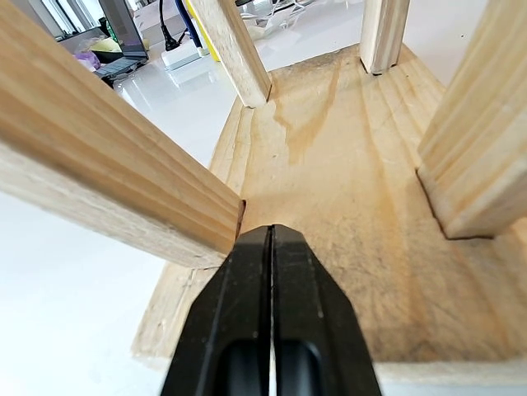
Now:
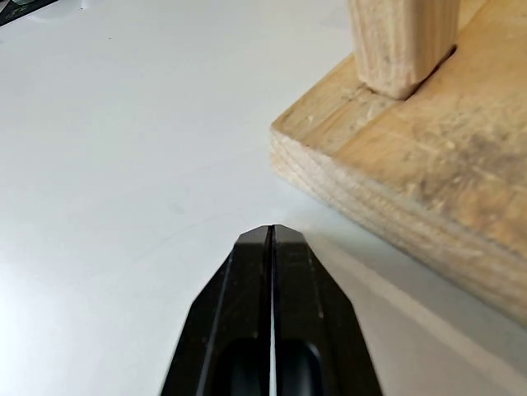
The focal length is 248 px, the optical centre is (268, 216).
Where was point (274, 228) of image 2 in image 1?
on the gripper
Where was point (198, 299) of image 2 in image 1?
on the gripper
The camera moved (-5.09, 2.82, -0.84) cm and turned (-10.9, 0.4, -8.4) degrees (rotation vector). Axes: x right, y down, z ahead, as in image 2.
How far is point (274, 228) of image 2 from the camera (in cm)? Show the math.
In image 1: it moves with the camera, so can't triangulate
Depth by eye ≈ 8.7 cm
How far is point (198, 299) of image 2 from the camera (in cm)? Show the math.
In image 1: it moves with the camera, so can't triangulate
Depth by eye ≈ 6.4 cm
